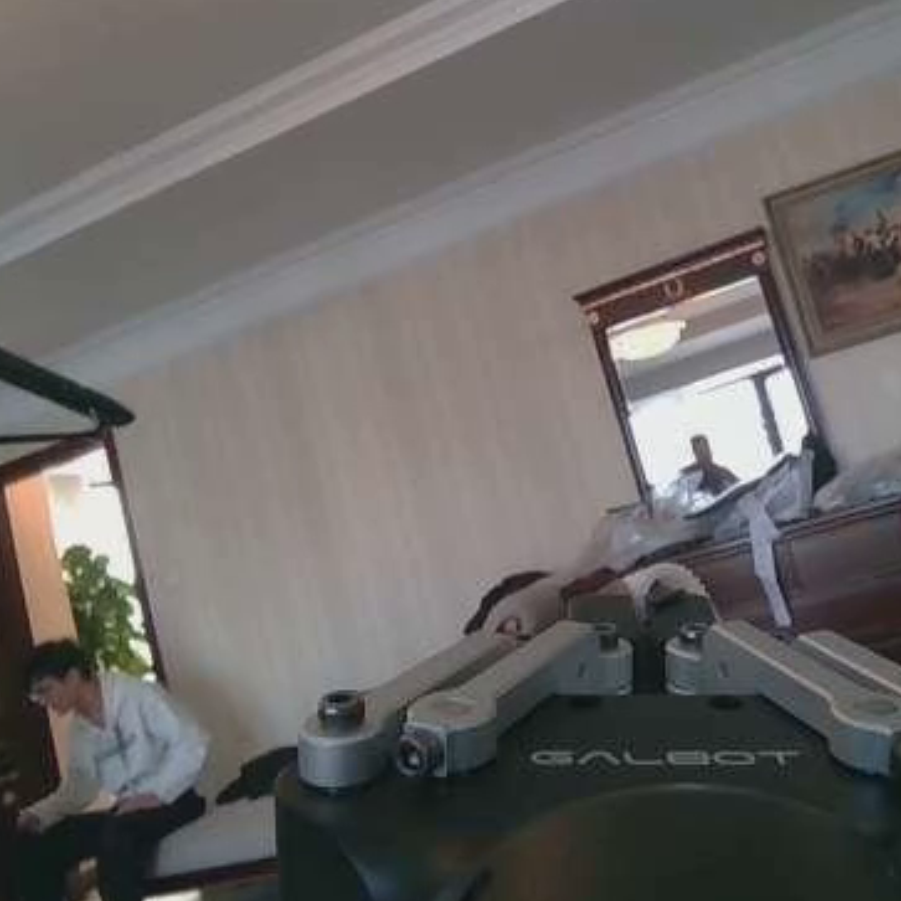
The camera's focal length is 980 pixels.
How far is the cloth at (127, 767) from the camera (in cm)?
351.8
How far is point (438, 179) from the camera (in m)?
3.846
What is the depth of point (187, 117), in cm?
310.5
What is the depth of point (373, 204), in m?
3.914
